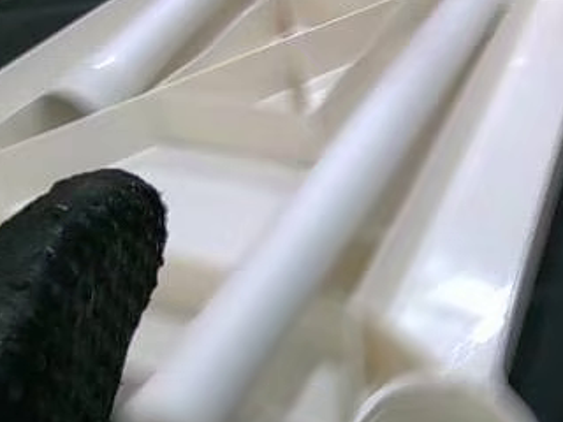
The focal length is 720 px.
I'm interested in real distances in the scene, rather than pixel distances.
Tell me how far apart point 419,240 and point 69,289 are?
23.0 cm

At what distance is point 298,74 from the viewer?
42.5cm

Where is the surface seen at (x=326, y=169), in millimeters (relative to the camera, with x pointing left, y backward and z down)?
(-18, -285, -17)

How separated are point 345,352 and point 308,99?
0.637ft

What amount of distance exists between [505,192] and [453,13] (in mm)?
137

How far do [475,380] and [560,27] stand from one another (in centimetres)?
28.3

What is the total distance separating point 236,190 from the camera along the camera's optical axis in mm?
358

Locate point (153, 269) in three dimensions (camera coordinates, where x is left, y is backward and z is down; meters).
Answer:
(0.018, -0.104, 0.008)

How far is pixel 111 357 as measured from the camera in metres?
0.087

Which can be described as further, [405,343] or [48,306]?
[405,343]

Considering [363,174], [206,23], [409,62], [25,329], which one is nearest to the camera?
[25,329]

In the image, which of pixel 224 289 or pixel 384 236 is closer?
pixel 224 289

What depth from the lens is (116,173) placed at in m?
0.100

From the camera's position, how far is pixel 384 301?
10.73 inches

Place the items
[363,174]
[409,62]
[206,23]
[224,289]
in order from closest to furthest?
[224,289]
[363,174]
[409,62]
[206,23]

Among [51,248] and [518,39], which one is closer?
[51,248]

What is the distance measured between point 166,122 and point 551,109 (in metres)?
0.208

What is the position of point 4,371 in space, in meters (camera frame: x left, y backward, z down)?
(0.024, -0.064, 0.014)

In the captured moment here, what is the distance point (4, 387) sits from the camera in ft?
0.211

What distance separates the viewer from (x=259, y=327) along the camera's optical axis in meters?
0.227

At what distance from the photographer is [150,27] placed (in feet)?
1.525

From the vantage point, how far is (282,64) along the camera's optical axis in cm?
42.6
